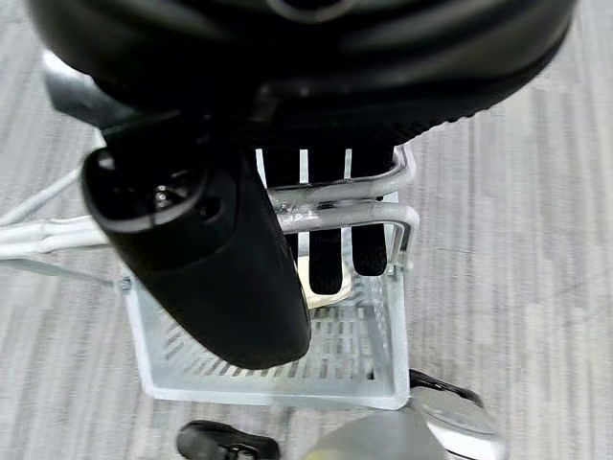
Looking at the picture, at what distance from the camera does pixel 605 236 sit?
642mm

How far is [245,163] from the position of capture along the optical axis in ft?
0.198

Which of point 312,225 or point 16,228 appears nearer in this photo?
point 312,225

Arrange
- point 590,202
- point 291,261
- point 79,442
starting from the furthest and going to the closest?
point 590,202
point 79,442
point 291,261

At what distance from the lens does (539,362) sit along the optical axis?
1.937ft

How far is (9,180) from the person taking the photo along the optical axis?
656 millimetres

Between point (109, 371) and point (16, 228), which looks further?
point (109, 371)

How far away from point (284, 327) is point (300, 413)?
0.576m

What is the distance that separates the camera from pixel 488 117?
690mm

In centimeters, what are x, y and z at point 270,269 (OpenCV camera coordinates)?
(-0.9, 0.8, 7.6)

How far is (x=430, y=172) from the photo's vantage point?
0.657 m

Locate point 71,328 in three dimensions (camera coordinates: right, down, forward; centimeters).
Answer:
(-48.9, 18.5, 60.1)

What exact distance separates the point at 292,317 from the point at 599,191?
90.3 cm

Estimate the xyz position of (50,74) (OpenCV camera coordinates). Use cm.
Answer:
(-4.0, -2.6, 4.5)

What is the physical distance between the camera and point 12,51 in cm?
71.7

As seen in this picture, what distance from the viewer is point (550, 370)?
58.8cm

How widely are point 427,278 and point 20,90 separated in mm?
1066

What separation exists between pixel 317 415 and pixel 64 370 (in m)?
0.522

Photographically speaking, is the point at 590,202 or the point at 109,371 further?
the point at 590,202

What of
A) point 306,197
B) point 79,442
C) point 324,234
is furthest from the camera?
point 79,442

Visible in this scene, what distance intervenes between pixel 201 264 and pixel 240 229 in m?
0.011

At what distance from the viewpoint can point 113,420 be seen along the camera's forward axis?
569 millimetres

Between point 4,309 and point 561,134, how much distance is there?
1.322m
